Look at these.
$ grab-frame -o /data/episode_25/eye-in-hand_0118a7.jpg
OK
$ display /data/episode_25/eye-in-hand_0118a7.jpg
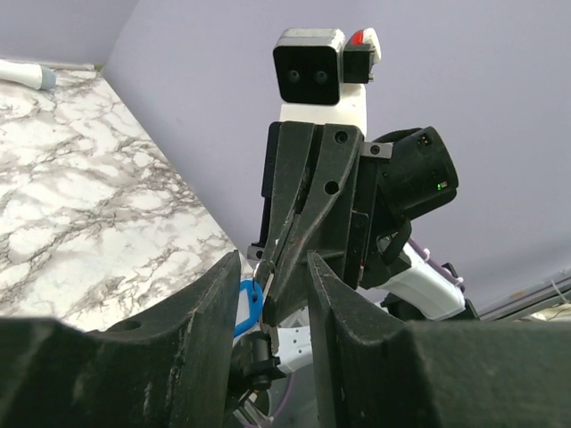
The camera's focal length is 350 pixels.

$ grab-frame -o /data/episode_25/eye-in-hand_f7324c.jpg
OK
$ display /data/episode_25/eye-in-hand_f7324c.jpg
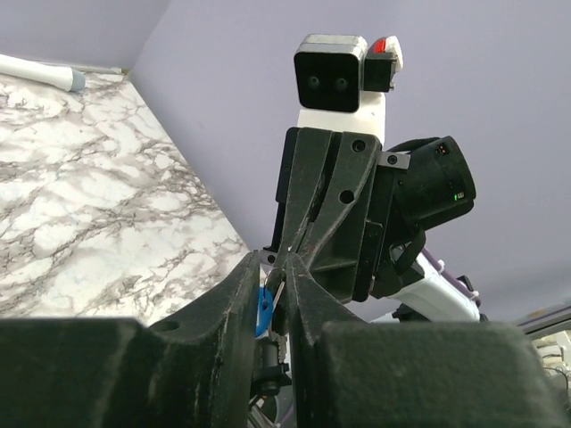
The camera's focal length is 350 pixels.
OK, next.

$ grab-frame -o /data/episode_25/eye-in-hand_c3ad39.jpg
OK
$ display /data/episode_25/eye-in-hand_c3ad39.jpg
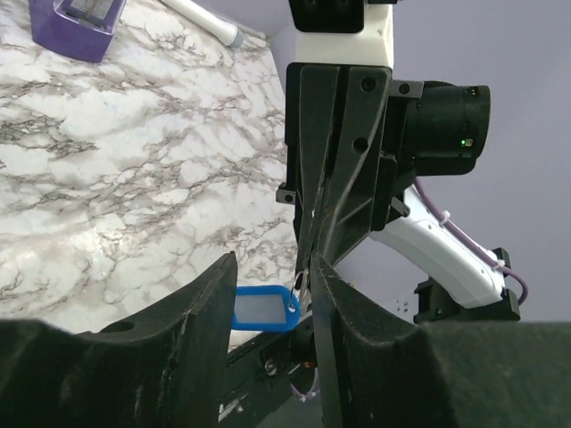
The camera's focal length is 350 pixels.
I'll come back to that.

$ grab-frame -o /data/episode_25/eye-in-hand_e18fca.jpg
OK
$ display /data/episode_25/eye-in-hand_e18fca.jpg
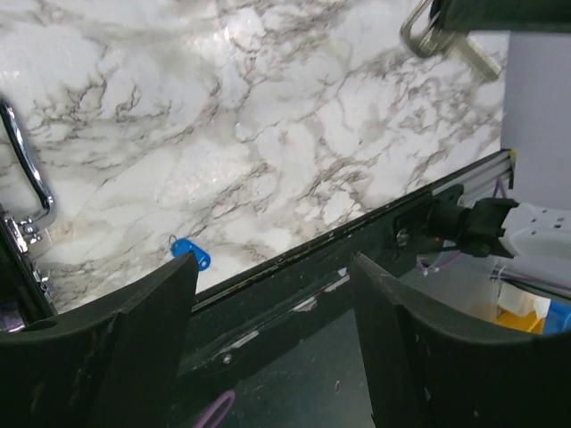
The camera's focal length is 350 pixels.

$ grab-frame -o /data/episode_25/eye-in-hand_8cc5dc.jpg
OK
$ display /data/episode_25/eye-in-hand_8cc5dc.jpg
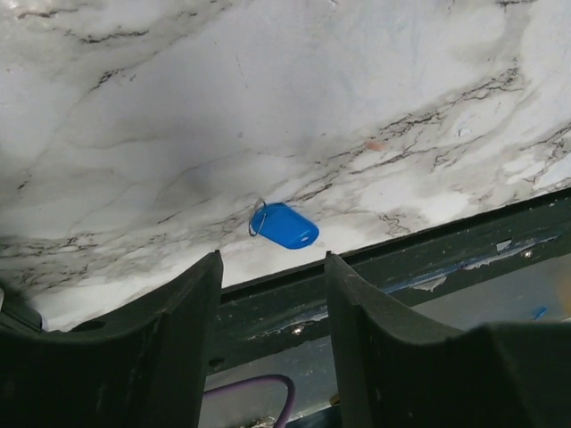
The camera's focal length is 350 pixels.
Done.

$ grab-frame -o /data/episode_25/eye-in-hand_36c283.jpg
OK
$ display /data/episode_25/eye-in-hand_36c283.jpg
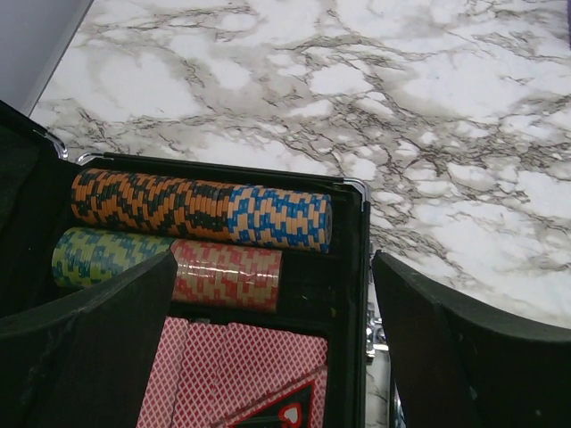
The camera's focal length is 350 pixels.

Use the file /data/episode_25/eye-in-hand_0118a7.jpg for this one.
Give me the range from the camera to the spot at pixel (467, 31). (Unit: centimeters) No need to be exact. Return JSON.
{"result_cm": 61}

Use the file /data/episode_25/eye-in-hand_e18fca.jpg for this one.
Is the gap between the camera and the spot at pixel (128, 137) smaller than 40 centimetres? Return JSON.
{"result": true}

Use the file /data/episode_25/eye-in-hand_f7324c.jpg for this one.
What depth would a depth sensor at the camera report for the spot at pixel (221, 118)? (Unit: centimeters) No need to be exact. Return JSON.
{"result_cm": 88}

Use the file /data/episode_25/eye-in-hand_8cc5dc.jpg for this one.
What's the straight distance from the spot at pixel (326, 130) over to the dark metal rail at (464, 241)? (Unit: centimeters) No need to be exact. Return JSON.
{"result_cm": 20}

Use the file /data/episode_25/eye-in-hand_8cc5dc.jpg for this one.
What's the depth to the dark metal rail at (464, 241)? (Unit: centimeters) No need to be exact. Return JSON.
{"result_cm": 29}

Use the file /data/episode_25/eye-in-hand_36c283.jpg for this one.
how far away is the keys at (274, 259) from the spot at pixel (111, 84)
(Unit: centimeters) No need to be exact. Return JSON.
{"result_cm": 24}

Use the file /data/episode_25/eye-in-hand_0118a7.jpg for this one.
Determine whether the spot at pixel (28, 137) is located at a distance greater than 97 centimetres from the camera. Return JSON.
{"result": false}

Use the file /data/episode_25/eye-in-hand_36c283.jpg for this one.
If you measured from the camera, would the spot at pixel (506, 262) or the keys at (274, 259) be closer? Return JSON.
{"result": "keys at (274, 259)"}

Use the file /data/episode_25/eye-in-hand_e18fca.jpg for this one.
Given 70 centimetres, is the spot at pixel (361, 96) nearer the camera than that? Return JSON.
{"result": true}

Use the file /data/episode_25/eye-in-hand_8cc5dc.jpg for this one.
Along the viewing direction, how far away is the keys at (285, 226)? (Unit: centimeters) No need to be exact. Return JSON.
{"result_cm": 19}

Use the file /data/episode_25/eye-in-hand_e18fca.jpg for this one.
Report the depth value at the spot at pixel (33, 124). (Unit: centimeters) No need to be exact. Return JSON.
{"result_cm": 27}

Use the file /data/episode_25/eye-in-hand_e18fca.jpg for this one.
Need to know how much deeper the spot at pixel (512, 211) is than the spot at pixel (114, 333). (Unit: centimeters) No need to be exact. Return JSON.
{"result_cm": 42}

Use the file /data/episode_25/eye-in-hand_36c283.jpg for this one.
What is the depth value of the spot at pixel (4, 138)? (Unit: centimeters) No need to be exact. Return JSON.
{"result_cm": 22}

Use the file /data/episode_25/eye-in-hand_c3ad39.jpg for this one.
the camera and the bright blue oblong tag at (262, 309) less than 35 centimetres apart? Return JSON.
{"result": true}

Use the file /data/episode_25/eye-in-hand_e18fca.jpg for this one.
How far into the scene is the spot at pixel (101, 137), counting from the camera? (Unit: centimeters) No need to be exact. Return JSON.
{"result_cm": 30}

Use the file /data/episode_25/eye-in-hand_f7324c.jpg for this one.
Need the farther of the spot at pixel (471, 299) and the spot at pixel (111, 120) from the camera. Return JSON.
{"result": "spot at pixel (111, 120)"}

